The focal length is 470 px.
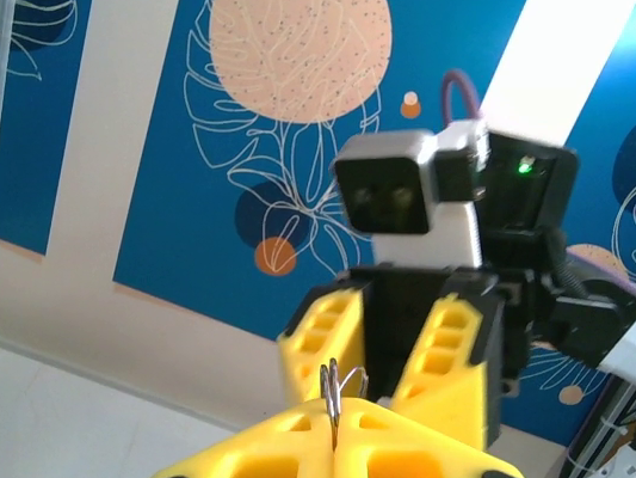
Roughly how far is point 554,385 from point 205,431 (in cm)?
53.0

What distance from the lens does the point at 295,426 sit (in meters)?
0.080

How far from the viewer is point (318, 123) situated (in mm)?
639

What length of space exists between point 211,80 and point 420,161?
0.518 metres

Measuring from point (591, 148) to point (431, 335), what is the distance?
565 millimetres

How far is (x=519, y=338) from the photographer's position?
212 mm

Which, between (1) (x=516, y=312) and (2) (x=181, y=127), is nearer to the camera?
(1) (x=516, y=312)

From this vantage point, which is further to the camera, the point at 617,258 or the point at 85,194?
the point at 85,194

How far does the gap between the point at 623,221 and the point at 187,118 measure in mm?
618

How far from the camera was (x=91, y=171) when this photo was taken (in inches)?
27.17

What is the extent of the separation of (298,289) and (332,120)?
25.1 cm

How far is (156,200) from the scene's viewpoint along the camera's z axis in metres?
0.691

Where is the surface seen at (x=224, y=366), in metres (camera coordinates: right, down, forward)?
(-0.150, 0.205, 0.754)

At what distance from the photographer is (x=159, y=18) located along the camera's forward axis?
62.4 centimetres

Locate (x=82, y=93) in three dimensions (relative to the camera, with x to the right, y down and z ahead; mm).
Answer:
(-327, -202, 661)

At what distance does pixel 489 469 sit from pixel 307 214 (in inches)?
24.26

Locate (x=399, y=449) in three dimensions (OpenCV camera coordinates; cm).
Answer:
(1.2, 3.2, 7.0)

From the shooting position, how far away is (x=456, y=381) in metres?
0.151

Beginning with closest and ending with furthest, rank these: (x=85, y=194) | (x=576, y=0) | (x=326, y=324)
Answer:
(x=326, y=324) → (x=576, y=0) → (x=85, y=194)

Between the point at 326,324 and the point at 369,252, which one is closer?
the point at 326,324

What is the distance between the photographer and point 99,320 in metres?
0.755

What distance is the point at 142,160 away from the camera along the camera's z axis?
678mm

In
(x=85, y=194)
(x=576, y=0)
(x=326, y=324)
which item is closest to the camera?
(x=326, y=324)
